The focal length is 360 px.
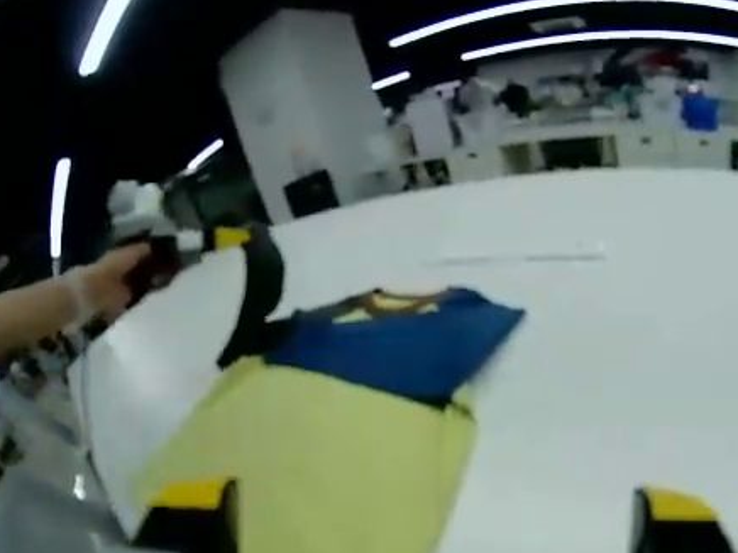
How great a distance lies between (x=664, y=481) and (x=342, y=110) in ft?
10.704

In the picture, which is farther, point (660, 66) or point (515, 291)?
point (660, 66)

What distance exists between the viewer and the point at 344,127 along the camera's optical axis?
295.3 cm

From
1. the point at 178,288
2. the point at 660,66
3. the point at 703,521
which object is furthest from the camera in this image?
the point at 660,66

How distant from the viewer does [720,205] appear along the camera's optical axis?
0.426 m

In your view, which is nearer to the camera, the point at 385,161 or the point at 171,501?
the point at 171,501

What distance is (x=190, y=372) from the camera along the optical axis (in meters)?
0.541

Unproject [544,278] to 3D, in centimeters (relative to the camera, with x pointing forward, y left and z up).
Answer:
(41.5, -22.2, 0.2)

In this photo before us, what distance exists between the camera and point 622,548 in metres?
0.114

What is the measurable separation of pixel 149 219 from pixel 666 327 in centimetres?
58.5

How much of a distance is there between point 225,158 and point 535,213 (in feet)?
16.894

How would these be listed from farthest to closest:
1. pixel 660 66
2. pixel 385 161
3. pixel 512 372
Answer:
pixel 660 66 > pixel 385 161 > pixel 512 372

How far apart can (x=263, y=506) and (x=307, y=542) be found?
0.061 m

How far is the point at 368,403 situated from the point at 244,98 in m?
3.425

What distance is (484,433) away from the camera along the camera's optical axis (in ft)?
0.784

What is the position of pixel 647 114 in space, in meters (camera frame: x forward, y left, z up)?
(1.622, -1.726, 1.166)

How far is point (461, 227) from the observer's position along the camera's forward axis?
708mm

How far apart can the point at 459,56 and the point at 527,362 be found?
627.8cm

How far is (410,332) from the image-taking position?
1.291 ft

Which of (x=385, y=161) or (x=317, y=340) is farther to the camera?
(x=385, y=161)

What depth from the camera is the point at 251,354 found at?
485mm

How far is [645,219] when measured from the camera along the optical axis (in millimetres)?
475

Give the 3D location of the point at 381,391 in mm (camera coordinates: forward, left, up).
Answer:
(327, -11, -110)
